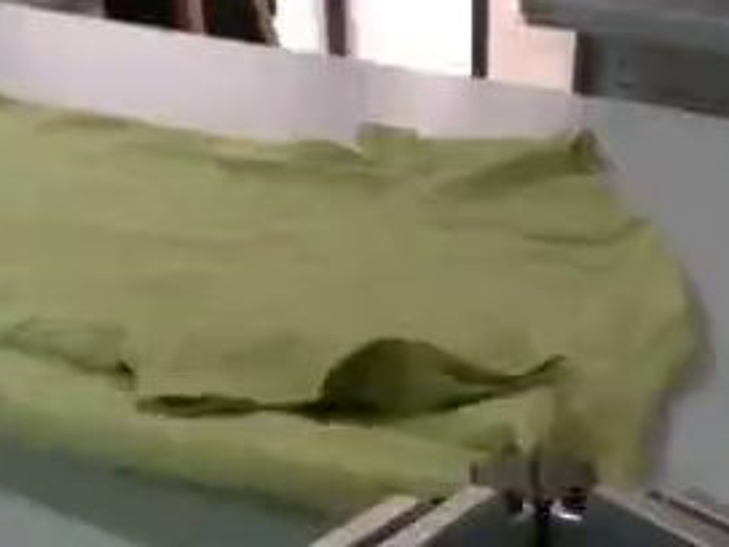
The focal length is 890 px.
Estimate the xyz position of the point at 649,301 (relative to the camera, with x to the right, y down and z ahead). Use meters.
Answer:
(0.124, 0.012, 0.372)

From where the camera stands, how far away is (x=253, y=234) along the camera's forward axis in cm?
45.5

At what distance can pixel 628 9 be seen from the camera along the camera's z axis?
1.102 metres

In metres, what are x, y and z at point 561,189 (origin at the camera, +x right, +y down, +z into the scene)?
(0.108, -0.046, 0.477)

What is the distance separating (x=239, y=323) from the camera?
1.202 ft

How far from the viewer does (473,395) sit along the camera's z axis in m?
0.319

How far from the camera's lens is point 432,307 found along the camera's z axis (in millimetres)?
382

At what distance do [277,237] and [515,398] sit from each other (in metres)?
0.180

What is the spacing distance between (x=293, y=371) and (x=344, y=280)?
0.083 metres

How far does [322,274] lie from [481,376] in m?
0.118

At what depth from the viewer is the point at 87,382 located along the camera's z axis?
34.4cm

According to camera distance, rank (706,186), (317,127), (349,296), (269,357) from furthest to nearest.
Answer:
1. (317,127)
2. (706,186)
3. (349,296)
4. (269,357)

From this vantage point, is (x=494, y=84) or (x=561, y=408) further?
(x=494, y=84)

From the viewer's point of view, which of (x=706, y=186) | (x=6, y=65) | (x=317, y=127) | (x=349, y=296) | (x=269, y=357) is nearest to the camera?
(x=269, y=357)

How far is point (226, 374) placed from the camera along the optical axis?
337mm

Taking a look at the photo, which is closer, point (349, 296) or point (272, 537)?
point (272, 537)

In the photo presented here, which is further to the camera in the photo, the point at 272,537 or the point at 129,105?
the point at 129,105

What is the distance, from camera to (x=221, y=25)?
6.079 feet

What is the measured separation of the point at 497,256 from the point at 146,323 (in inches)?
6.30

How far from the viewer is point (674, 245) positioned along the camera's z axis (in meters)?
0.428

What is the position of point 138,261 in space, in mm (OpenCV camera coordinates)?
(-102, -5, 434)

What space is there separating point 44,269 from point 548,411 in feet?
0.806

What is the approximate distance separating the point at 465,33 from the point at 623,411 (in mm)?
1682
